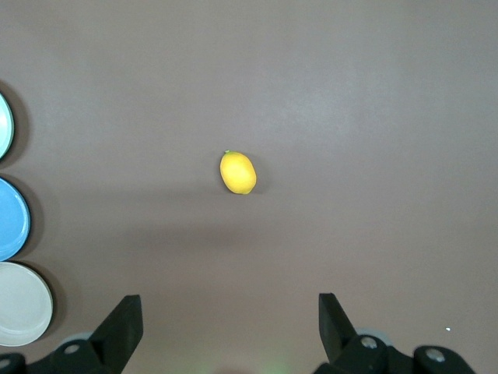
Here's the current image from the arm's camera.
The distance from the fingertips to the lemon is 15.6 in.
